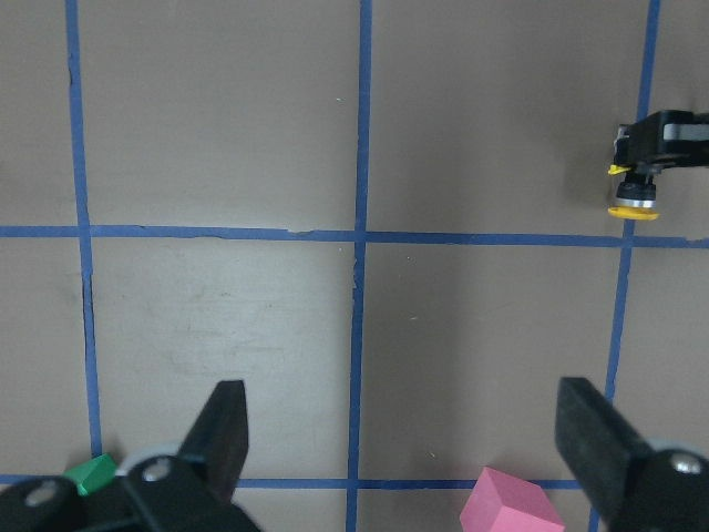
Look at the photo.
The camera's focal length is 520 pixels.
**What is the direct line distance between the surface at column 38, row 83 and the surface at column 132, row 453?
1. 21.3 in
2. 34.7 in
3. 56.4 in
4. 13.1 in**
4

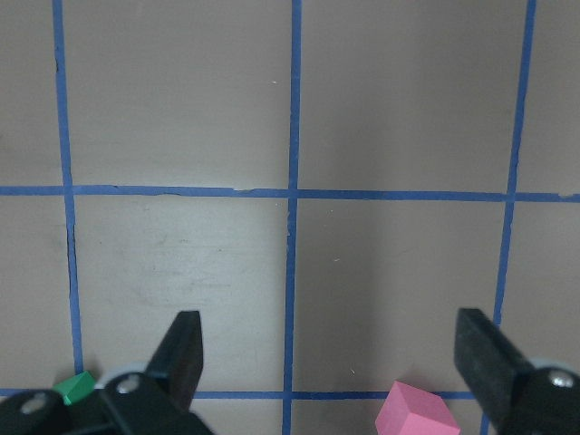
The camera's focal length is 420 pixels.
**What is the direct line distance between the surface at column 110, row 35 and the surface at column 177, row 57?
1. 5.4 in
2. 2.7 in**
2

